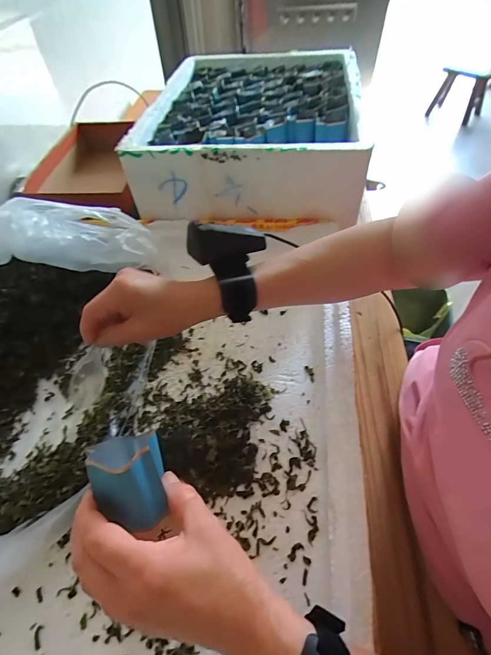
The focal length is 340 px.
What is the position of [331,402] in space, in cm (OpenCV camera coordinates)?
(9.1, 7.9, 36.2)

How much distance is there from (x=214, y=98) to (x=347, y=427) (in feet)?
2.19

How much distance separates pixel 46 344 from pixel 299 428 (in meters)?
0.33

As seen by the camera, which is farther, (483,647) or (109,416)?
(109,416)

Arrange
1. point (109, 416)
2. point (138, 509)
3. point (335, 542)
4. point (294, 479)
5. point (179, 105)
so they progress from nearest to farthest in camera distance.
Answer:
1. point (138, 509)
2. point (335, 542)
3. point (294, 479)
4. point (109, 416)
5. point (179, 105)

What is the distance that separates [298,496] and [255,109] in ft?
2.10

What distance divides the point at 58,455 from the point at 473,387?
384mm

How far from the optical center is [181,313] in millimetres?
322

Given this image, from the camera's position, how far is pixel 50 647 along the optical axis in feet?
0.90

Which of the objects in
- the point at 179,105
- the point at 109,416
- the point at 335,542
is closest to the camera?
the point at 335,542

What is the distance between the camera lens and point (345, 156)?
47.5 cm

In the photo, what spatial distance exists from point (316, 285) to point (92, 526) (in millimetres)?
278

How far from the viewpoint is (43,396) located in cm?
41.0

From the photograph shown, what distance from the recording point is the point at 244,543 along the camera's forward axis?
1.006 ft

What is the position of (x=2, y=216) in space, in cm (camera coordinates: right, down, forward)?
(-25.2, -11.5, 35.5)

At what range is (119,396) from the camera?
39.3cm

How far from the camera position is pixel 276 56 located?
2.612 ft

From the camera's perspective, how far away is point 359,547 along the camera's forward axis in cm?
28.0

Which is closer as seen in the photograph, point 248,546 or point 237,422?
point 248,546

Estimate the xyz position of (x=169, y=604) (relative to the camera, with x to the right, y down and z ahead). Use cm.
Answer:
(-4.5, 16.2, 20.0)

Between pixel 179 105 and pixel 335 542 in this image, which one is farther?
pixel 179 105

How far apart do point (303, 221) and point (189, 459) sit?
0.39 metres

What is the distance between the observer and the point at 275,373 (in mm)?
414
